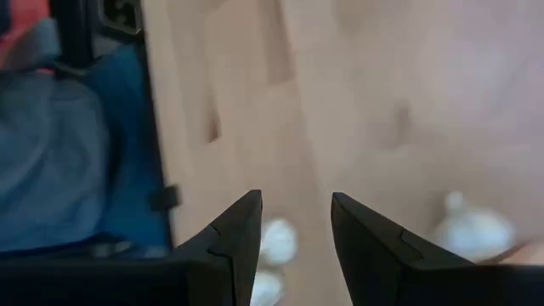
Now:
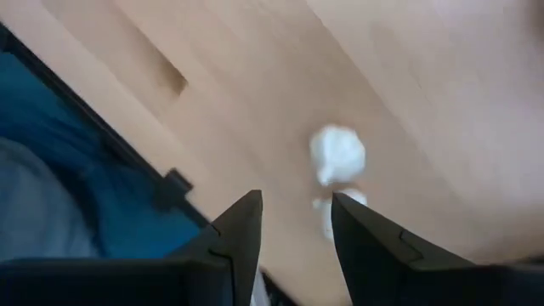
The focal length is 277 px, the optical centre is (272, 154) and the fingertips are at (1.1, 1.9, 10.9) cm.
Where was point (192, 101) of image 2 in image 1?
[215, 150]
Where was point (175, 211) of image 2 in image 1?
[158, 213]
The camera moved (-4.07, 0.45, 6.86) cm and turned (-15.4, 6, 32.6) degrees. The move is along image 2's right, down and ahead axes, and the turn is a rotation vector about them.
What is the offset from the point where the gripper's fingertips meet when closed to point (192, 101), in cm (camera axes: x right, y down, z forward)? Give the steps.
In image 1: (215, 150)
Lens distortion: small
Without the rotation = (215, 150) rotated by (15.4, -6, -32.6) degrees = (170, 119)
Shift in x = 170 - 192 = -22 px
Pixels from centre = 170 - 272 = -102 px
Depth = (focal length × move right - pixels from centre × move ahead) / shift = (277 × (-4.07) - (-102) × 6.86) / (-22) = (-1127.39 - (-699.72)) / (-22) = -427.67 / (-22) = 19.4 cm
Right of the camera = (x - centre x) × depth / focal length = (192 - 272) × 19.4 / 277 = -5.6 cm
Down from the camera = (y - centre y) × depth / focal length = (101 - 154) × 19.4 / 277 = -3.7 cm
From the fingertips = (right, down, depth) - fingertips = (-5.6, -3.7, 19.4) - (1.1, 1.9, 10.9) = (-6.7, -5.6, 8.5) cm
Is that point where the fingertips would close? no
